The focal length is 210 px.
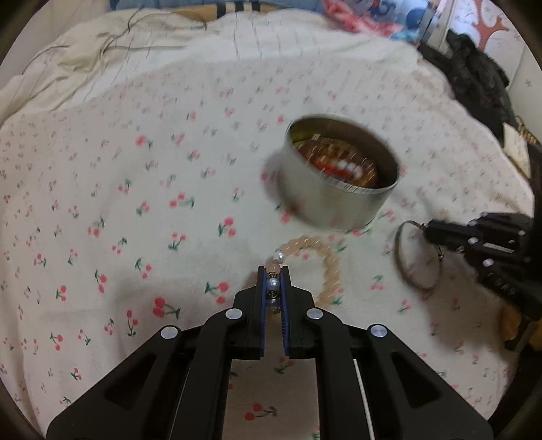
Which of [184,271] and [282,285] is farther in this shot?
[184,271]

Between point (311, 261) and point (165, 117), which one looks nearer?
point (311, 261)

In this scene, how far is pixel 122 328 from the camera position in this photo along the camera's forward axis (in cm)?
9.7

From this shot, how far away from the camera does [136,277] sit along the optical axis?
11.4cm

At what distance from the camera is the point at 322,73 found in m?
0.294

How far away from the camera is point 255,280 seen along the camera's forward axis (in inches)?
4.90

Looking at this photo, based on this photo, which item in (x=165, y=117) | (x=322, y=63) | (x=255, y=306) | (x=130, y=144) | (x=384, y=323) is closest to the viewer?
(x=255, y=306)

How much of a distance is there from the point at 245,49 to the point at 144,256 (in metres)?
0.479

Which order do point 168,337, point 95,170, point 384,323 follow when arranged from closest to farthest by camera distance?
1. point 168,337
2. point 384,323
3. point 95,170

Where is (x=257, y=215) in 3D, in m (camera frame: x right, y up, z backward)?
(-0.008, 0.004, -0.150)

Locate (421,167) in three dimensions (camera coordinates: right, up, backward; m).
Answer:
(0.185, 0.065, -0.198)

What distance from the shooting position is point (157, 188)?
14.9 cm

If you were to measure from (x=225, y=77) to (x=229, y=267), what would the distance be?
0.934ft

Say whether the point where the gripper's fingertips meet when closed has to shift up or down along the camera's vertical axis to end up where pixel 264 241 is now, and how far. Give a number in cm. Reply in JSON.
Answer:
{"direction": "up", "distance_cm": 2.1}

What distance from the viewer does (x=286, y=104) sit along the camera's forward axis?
0.782 feet

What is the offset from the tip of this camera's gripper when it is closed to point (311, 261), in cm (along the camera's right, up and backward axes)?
(2.8, 0.8, -0.5)

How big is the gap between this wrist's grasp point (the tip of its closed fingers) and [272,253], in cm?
1.5

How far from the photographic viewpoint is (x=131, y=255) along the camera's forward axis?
12.0 cm

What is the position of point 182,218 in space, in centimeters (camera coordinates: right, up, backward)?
(-6.1, 0.2, -13.9)

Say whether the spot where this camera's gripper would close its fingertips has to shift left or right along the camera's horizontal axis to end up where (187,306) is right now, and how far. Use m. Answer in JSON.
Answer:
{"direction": "left", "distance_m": 0.049}

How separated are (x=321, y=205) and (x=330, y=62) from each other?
14.84 inches

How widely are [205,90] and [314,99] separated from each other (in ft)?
0.496

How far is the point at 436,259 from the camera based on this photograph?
146 millimetres

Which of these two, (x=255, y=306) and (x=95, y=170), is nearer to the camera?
(x=255, y=306)

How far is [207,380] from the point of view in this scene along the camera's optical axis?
0.044 meters

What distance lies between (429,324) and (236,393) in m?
0.154

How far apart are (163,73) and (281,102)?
24.1 cm
